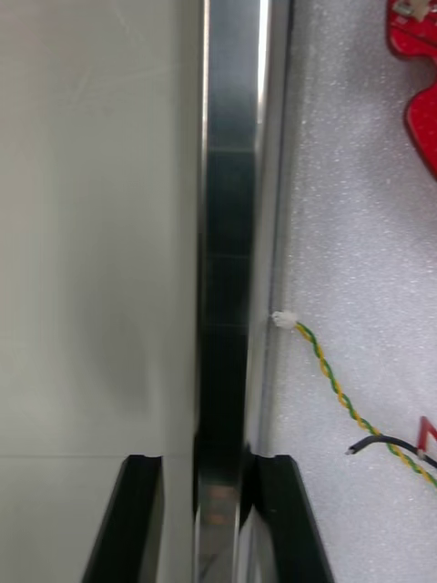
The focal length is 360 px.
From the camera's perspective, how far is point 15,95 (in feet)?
0.293

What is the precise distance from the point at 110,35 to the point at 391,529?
168 millimetres

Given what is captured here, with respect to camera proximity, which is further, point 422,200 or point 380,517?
point 380,517

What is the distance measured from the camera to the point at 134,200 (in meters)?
0.096

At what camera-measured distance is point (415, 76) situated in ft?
0.265

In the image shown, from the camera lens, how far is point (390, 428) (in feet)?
0.355

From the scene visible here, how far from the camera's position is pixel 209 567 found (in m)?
0.098

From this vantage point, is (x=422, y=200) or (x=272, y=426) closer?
(x=422, y=200)

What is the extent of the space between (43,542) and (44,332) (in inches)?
3.53

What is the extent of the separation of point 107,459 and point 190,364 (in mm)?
48

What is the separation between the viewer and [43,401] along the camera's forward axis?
0.117 meters

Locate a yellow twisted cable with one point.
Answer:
[337, 388]

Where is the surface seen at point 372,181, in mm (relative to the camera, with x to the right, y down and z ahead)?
(40, -27, 88)

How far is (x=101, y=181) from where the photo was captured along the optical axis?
0.311ft

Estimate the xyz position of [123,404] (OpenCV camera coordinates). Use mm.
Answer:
(-28, 37, 116)

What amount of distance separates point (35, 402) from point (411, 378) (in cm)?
11.7

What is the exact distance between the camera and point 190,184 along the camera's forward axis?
0.307ft

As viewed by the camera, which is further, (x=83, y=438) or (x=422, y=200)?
(x=83, y=438)
